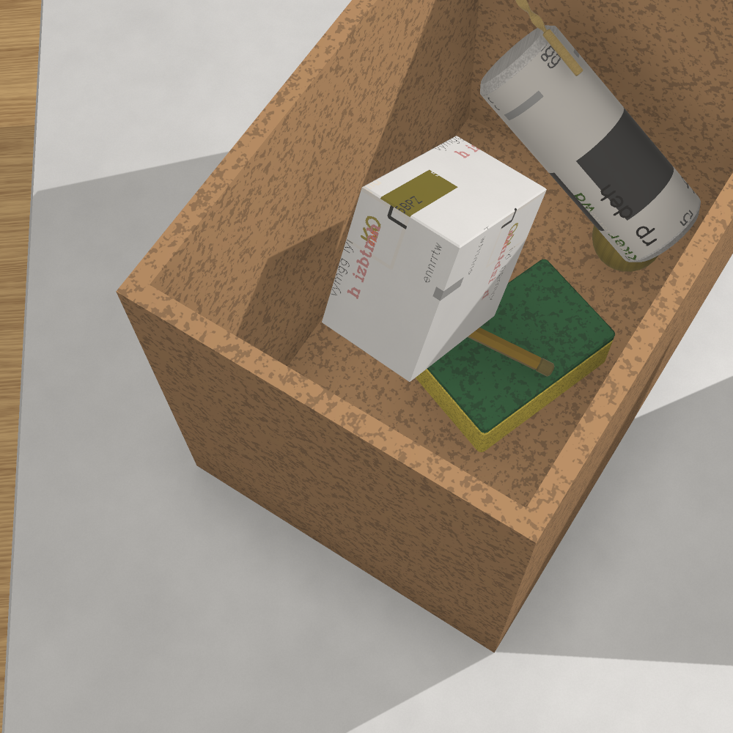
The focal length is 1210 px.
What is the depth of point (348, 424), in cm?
47.8
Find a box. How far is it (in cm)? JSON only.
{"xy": [430, 254], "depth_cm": 57.2}
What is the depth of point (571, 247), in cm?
75.4
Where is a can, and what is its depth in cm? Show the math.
Position in the image: (591, 147)
Edges: (509, 50), (674, 242)
Apparent size = √((674 − 509)² + (242 − 50)²) = 253 px
Actual size ≈ 13.7 cm
Depth = focal length × actual size / apparent size = 1210 × 13.7 / 253 = 65.5 cm
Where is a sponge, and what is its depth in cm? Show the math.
Position in the image: (506, 384)
Edges: (447, 415), (583, 299)
Apparent size = √((583 − 447)² + (415 − 299)²) = 179 px
Actual size ≈ 10.3 cm
Depth = focal length × actual size / apparent size = 1210 × 10.3 / 179 = 69.6 cm
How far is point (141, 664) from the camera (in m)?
0.660
